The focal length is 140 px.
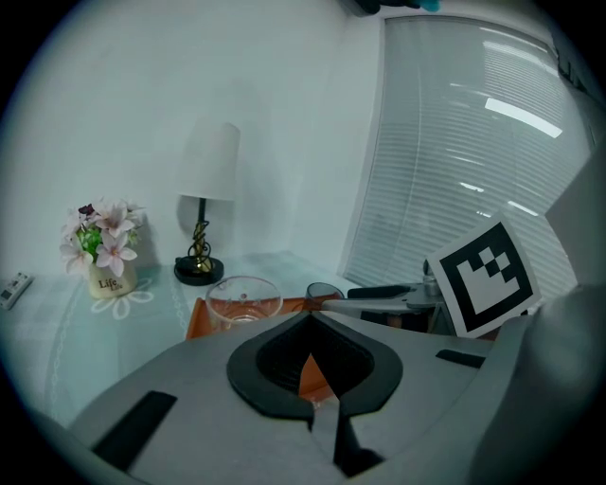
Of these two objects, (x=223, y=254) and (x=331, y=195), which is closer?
(x=223, y=254)

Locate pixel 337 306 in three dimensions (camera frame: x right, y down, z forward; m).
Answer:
(0.030, 0.062, 0.129)

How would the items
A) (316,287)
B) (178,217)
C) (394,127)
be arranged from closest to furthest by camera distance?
(316,287) → (178,217) → (394,127)

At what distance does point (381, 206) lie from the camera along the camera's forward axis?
46.6 centimetres

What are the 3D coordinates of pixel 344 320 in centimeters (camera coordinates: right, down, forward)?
(2.6, 5.5, 9.0)

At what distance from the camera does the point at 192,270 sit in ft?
0.962

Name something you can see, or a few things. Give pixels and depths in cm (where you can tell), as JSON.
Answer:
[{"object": "clear cup", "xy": [243, 302]}, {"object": "small lamp", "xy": [201, 240], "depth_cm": 31.1}, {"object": "flower vase", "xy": [105, 255]}]

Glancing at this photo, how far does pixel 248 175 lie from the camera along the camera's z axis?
0.435m

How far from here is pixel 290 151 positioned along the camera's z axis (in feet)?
1.720

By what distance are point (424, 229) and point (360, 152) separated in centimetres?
35.7

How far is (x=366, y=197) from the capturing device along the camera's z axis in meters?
0.492

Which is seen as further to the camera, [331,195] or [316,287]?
[331,195]

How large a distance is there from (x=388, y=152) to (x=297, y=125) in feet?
1.240

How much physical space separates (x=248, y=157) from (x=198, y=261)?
35.3 cm

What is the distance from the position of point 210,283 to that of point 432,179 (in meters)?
0.713

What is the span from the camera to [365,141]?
0.454 m

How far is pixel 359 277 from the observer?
52.9cm

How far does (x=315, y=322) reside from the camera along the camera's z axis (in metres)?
0.094
